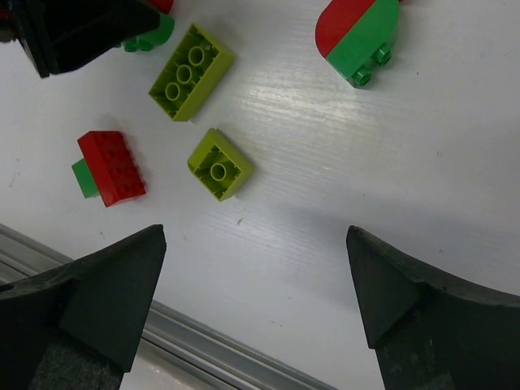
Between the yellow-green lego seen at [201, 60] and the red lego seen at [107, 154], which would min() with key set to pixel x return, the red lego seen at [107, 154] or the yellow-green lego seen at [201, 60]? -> the red lego
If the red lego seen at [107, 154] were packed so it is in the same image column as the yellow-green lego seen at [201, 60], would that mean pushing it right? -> yes
